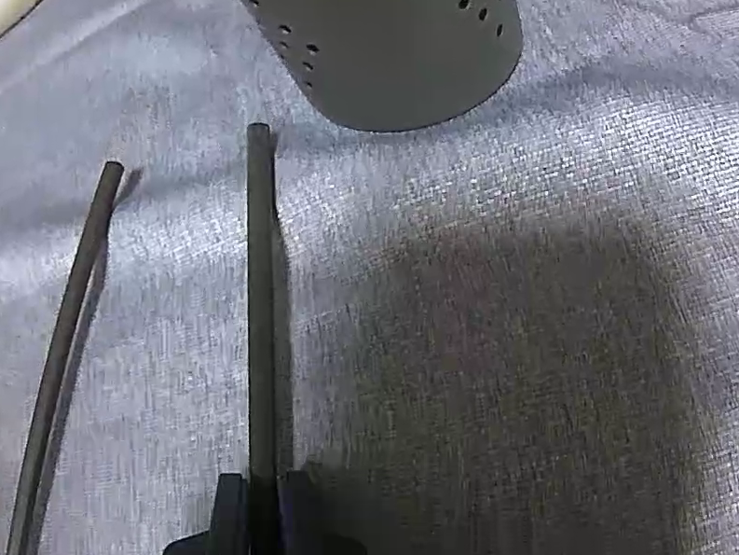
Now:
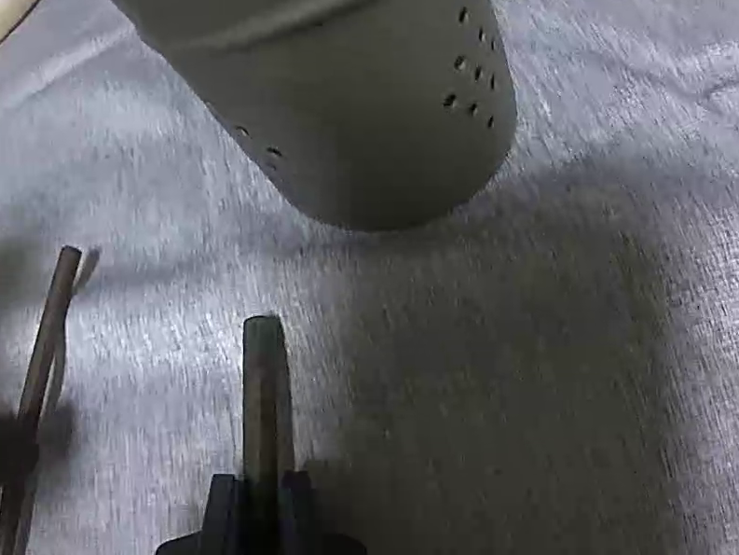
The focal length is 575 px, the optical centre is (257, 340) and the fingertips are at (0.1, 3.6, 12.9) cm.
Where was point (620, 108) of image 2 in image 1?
[613, 31]
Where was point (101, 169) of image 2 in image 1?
[136, 104]
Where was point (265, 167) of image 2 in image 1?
[301, 72]
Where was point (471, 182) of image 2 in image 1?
[484, 87]
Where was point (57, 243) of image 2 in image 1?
[97, 166]
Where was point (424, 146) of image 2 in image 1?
[443, 46]
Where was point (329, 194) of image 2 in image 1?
[362, 89]
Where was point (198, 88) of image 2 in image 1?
out of view
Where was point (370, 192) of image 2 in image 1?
[398, 87]
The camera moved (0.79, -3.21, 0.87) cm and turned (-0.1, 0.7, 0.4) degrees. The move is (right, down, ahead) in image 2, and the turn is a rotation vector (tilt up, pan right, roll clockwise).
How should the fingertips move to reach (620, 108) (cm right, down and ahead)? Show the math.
Match in image 1: (613, 31)
Lens distortion: too large to triangulate
Depth by eye ≈ 12.1 cm
Right of the camera ≈ 9.6 cm
Down from the camera ≈ -6.2 cm
From the fingertips = (right, down, depth) - fingertips = (9.6, -6.2, 12.1) - (0.1, 3.6, 12.9) = (9.5, -9.8, -0.8) cm
Is that point where the fingertips would close? no
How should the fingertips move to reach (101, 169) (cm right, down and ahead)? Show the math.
Match in image 1: (136, 104)
Lens distortion: too large to triangulate
Depth by eye ≈ 21.6 cm
Right of the camera ≈ -6.3 cm
Down from the camera ≈ -6.8 cm
From the fingertips = (right, down, depth) - fingertips = (-6.3, -6.8, 21.6) - (0.1, 3.6, 12.9) = (-6.4, -10.4, 8.7) cm
Is that point where the fingertips would close? no
